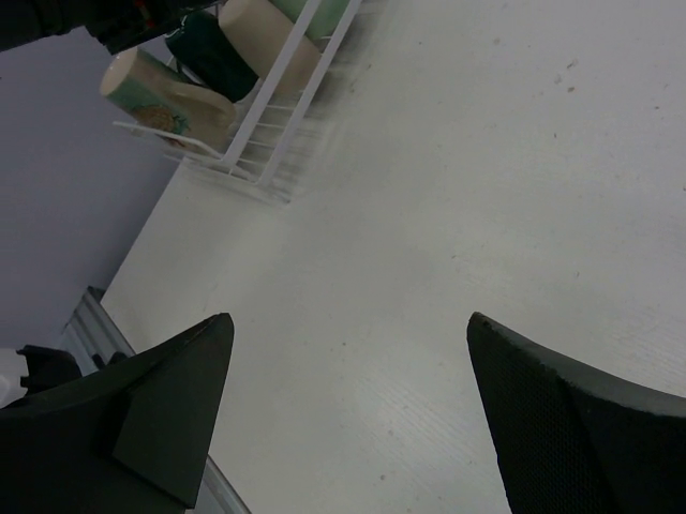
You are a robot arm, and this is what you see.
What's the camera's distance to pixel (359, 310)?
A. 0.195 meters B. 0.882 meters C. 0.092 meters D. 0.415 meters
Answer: D
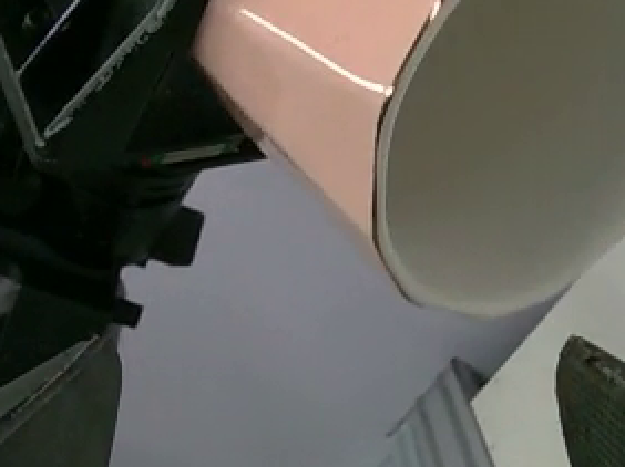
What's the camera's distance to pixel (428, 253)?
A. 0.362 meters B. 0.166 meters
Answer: B
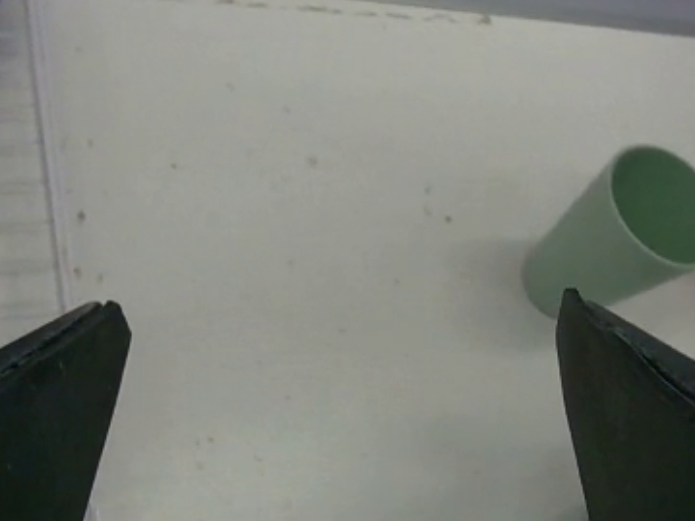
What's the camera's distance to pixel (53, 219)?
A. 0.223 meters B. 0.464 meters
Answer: B
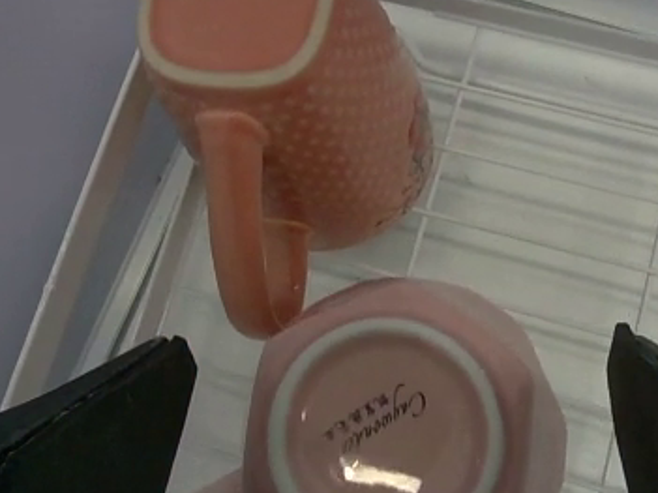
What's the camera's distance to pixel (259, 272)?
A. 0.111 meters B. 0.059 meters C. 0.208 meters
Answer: C
